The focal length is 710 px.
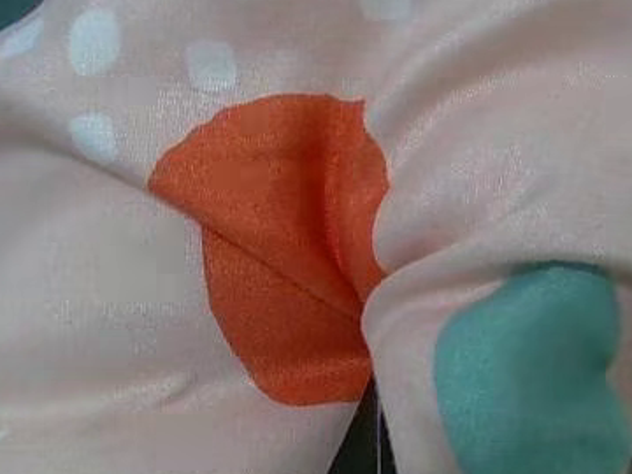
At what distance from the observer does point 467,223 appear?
0.260 ft

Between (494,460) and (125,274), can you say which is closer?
(494,460)

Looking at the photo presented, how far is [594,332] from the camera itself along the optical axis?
6.2 centimetres

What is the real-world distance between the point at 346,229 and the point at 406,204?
20 millimetres

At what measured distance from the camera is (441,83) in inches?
3.34

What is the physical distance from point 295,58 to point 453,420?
2.15 inches

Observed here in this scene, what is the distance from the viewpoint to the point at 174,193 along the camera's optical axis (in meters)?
0.102

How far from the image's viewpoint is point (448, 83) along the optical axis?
84 millimetres

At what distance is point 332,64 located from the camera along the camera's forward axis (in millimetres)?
96

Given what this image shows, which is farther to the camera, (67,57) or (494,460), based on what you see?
(67,57)

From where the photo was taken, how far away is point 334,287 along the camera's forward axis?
0.381 feet

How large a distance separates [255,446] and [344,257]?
32 mm

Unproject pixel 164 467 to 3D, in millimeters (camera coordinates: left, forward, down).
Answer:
(20, 95, 31)

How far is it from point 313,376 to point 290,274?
0.021 meters

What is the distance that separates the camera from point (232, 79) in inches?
3.96

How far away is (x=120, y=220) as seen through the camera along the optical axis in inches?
4.28

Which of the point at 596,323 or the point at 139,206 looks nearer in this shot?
the point at 596,323

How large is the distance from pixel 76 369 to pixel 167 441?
0.021 metres

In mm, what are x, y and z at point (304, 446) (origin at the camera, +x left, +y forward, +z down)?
(1, 96, 28)

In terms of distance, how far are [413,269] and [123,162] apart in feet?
0.149

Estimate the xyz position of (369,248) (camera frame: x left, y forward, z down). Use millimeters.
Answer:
(-8, 104, 2)
